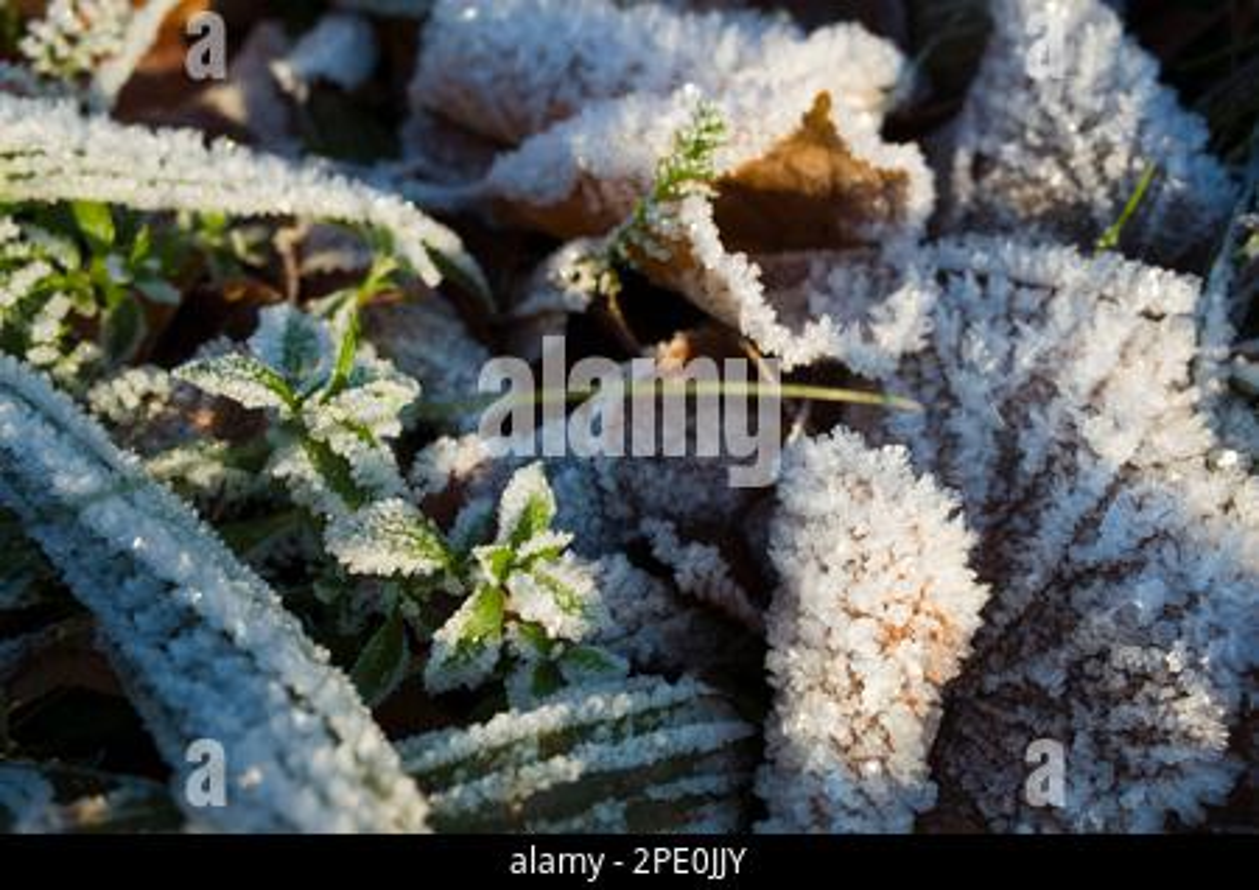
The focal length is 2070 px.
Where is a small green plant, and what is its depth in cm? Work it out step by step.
Pixel: (384, 524)
Endpoints: (250, 340), (558, 687)
Apparent size = √((558 − 250)² + (687 − 340)²) = 464 px
Real size ≈ 4.9 cm
Depth = focal length × real size ÷ apparent size = 2070 × 4.9 ÷ 464 = 21.9 cm
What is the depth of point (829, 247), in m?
0.256
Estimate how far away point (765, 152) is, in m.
0.243
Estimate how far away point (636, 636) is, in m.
0.227
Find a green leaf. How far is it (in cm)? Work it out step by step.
Pixel: (239, 382)
Endpoints: (180, 368), (295, 396)
Apparent size = √((295 − 180)² + (396 − 368)²) = 118 px
Real size ≈ 1.3 cm
Depth = focal length × real size ÷ apparent size = 2070 × 1.3 ÷ 118 = 22.8 cm
